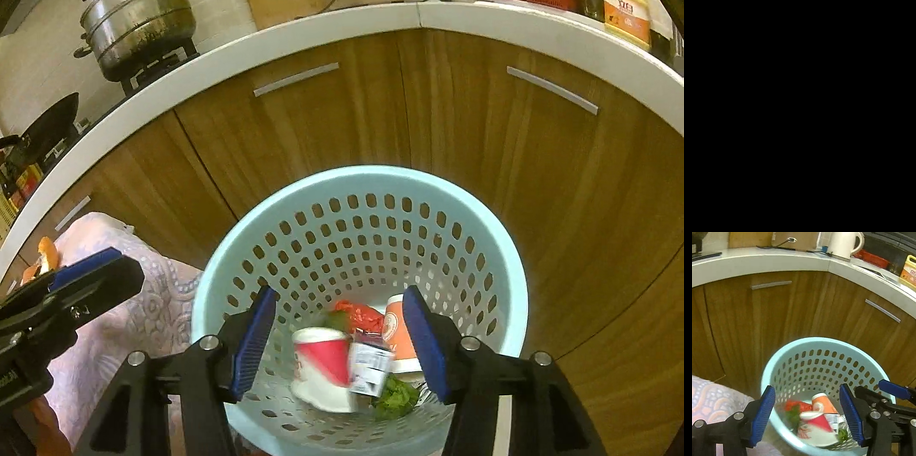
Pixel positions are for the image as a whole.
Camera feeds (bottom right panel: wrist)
Determine whether the orange cup at (824, 403) is positioned farther from the camera than the yellow bottle at (911, 273).
No.
What depth would a depth sensor at the camera report for point (848, 370)? Roughly is fine.
0.36m.
What's the camera depth reading for the red wrapper at (804, 406)? Roughly is fine.
0.40m.
Can you tell if point (781, 390) is more than 0.2m away from the camera?
Yes.
